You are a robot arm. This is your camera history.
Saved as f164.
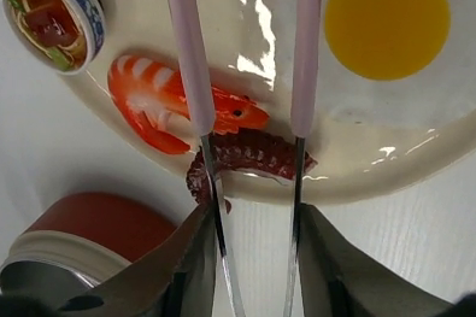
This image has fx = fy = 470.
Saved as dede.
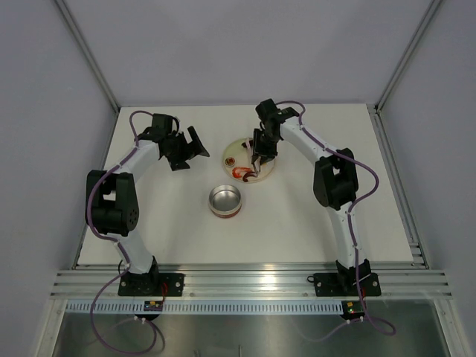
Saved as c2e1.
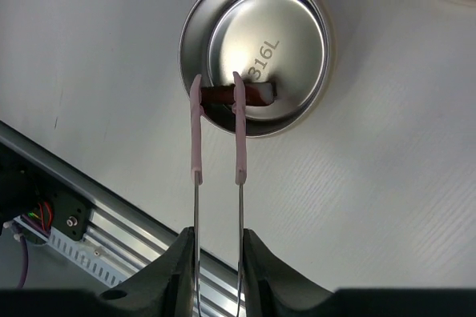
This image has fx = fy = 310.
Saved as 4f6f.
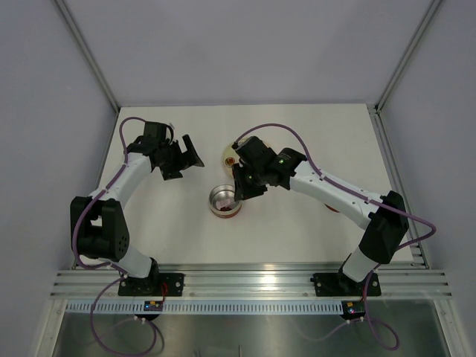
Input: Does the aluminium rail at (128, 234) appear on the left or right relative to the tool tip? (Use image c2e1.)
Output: Easy: left.
